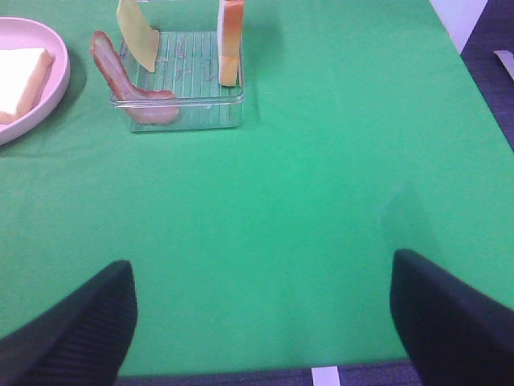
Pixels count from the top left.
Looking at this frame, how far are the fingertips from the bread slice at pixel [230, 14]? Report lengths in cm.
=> 33.0 centimeters
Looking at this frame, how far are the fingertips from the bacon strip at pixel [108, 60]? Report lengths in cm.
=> 33.9 centimeters
